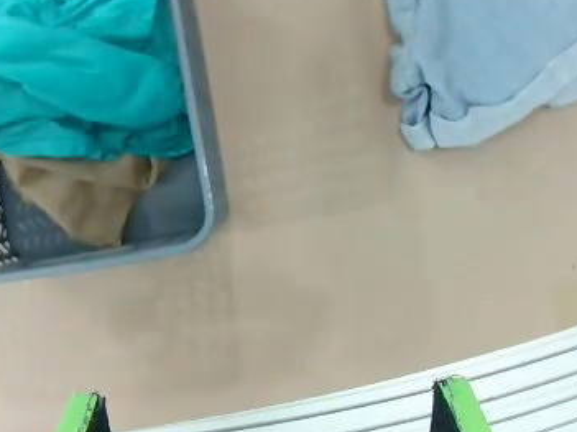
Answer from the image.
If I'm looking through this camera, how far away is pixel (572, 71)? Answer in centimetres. 44.5cm
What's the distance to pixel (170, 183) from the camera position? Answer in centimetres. 48.8cm
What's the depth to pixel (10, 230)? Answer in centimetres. 49.5cm
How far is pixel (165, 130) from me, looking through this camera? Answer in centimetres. 42.9cm
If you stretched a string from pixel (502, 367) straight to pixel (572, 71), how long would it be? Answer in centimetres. 33.2cm
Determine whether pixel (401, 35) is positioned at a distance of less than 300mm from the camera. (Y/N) N
